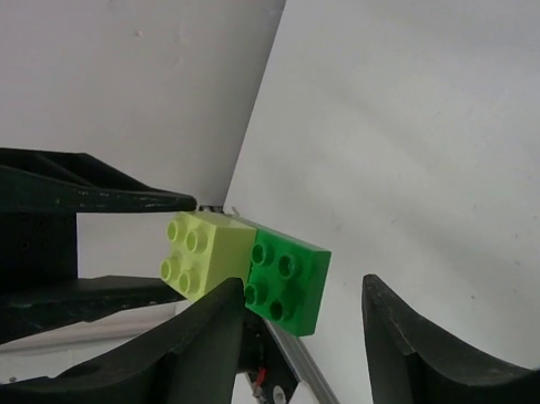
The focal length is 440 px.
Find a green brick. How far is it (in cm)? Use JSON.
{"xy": [289, 268], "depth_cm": 15.6}
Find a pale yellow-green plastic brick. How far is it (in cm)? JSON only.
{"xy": [211, 244], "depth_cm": 16.0}
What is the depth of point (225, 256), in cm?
16.3
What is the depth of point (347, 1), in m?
0.497
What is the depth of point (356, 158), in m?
0.480
